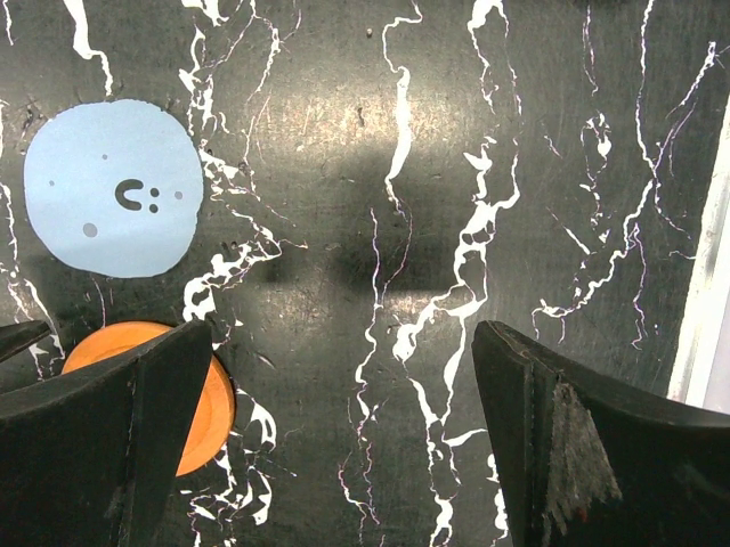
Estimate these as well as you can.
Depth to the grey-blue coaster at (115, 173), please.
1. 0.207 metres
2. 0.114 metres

1. 0.207 metres

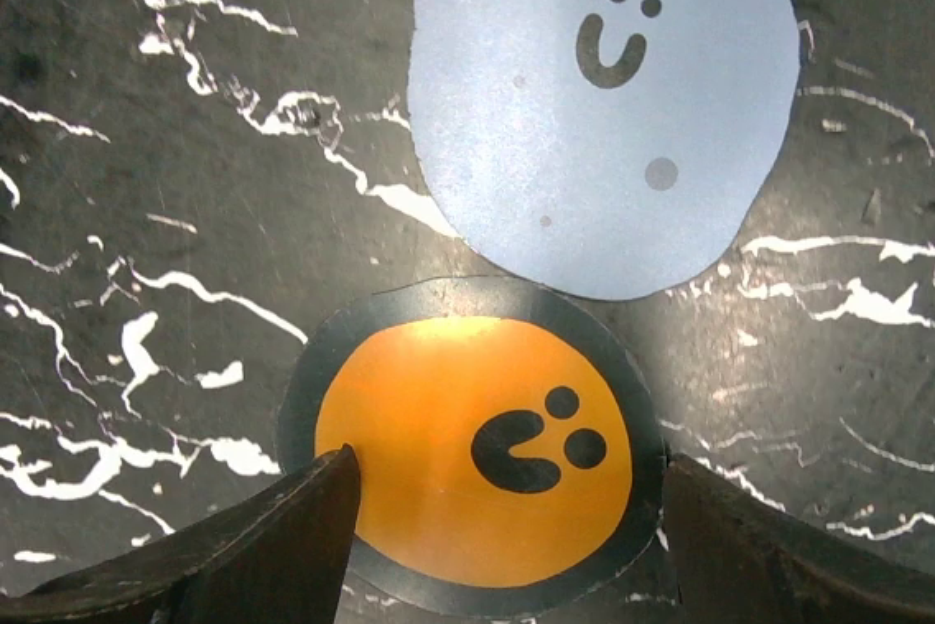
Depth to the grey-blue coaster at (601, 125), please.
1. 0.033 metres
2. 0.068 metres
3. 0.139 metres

3. 0.139 metres

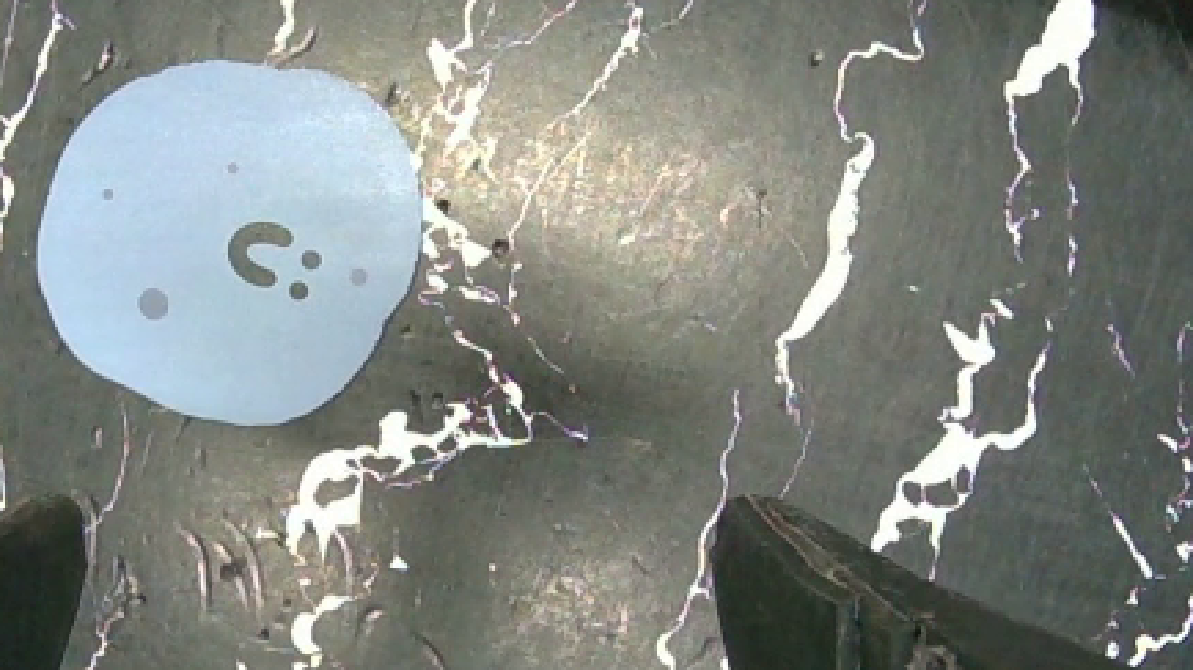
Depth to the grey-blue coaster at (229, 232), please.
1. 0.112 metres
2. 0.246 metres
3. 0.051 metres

2. 0.246 metres

